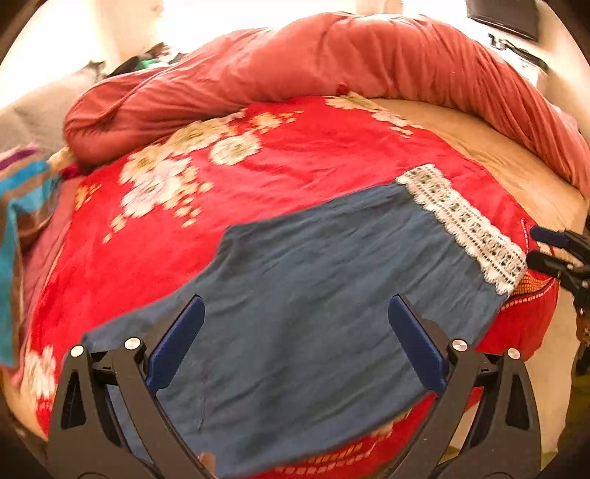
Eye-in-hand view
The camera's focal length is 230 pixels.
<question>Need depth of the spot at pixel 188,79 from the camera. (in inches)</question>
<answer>18.9</answer>
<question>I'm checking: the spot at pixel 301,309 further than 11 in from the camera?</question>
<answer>No</answer>
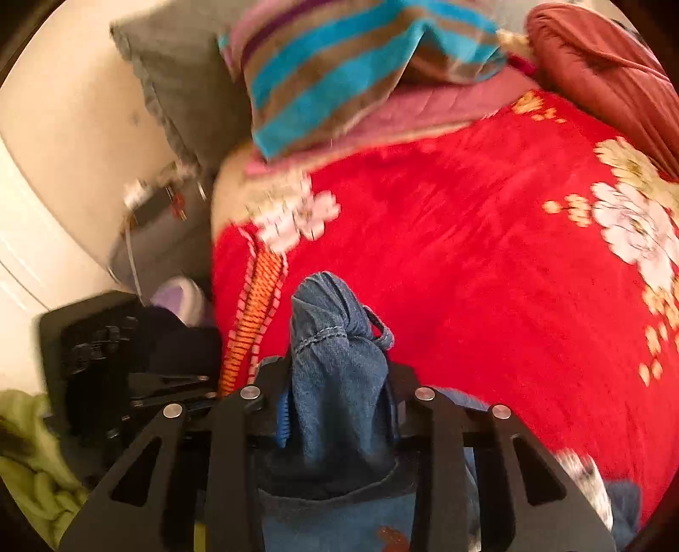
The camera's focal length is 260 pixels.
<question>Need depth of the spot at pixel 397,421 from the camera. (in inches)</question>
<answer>2.8</answer>
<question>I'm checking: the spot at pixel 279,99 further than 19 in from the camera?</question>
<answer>No</answer>
